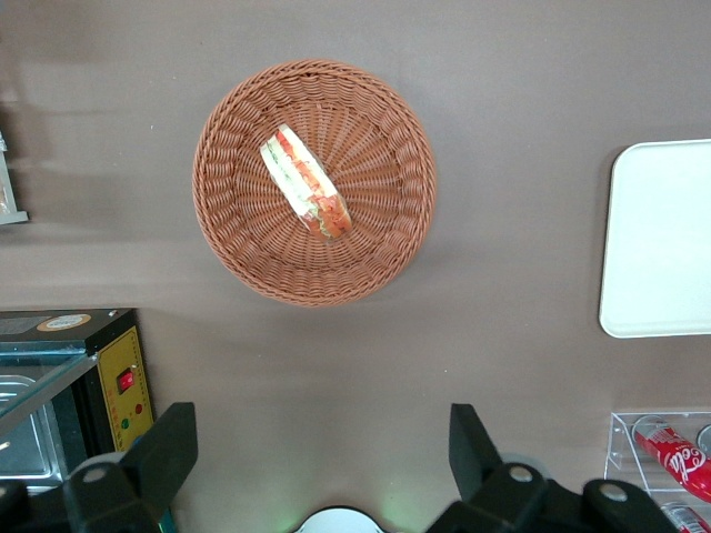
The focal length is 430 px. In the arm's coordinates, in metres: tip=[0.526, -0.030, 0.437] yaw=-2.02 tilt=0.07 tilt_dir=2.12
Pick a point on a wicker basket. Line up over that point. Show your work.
Wicker basket: at (378, 167)
Where the gripper would land: (359, 240)
Gap right in the image ≈ 0.024 m
Gap up in the image ≈ 0.095 m
Image right, in the arm's axes = (cos(yaw), sin(yaw)) = (cos(-2.02), sin(-2.02)) = (-0.434, -0.901)
Image up, in the arm's axes = (-sin(yaw), cos(yaw)) = (0.901, -0.434)
Move = gap right × image right + gap up × image up = 0.024 × (-0.434, -0.901) + 0.095 × (0.901, -0.434) = (0.075, -0.063) m
Goal = tip + move = (0.526, -0.030) + (0.075, -0.063) = (0.601, -0.093) m
Distance to move = √(0.075² + (-0.063)²) = 0.098 m
Lined up before the move (within 0.02 m)? 0.098 ≥ 0.02, so no
